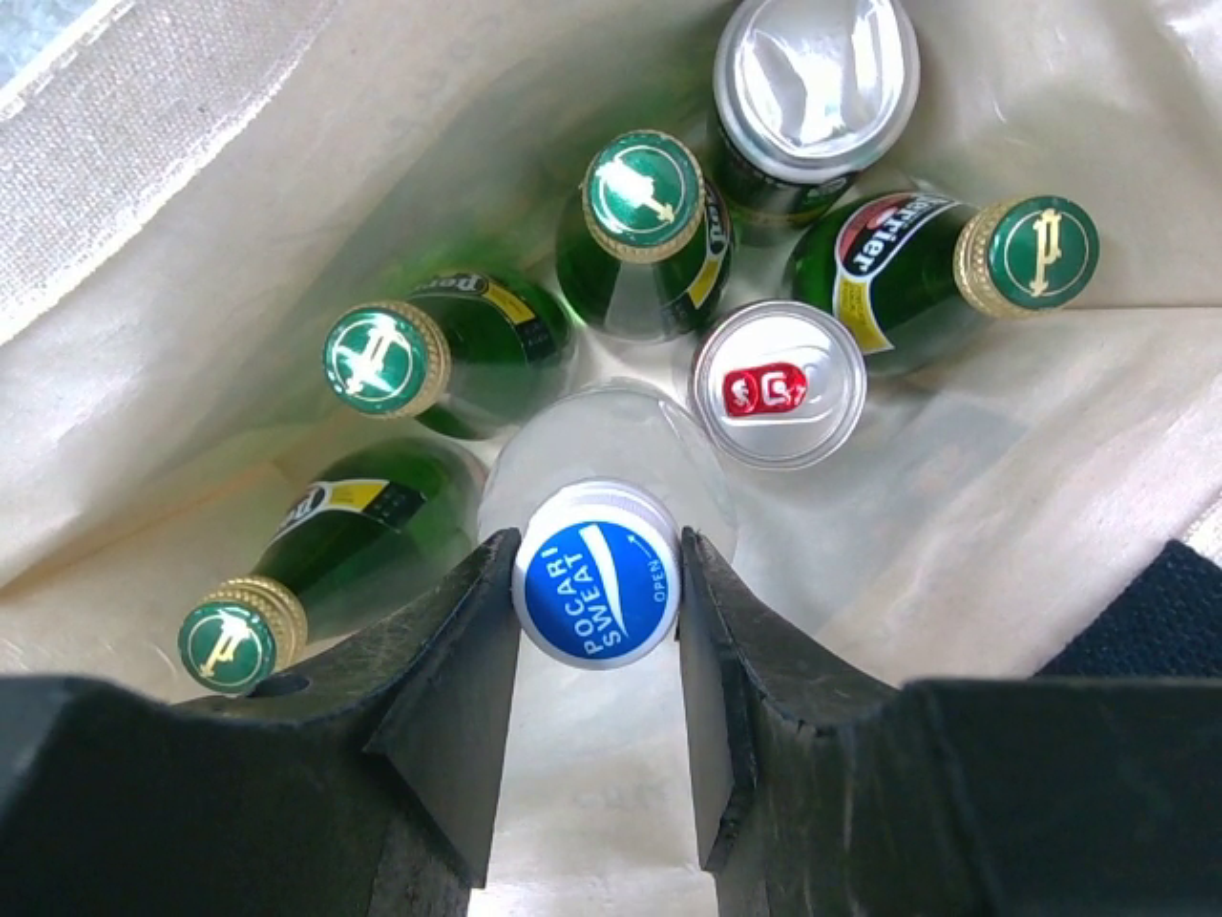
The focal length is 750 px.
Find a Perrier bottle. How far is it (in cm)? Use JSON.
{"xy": [468, 354], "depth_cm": 21.8}
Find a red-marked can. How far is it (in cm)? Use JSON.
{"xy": [778, 367], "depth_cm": 22.4}
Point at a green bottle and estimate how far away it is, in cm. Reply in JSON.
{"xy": [913, 268], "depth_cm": 21.1}
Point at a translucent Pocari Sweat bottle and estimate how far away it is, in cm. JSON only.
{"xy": [600, 482], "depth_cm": 13.8}
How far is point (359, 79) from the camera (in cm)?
13.6
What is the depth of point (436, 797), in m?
0.083
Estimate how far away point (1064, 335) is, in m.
0.214
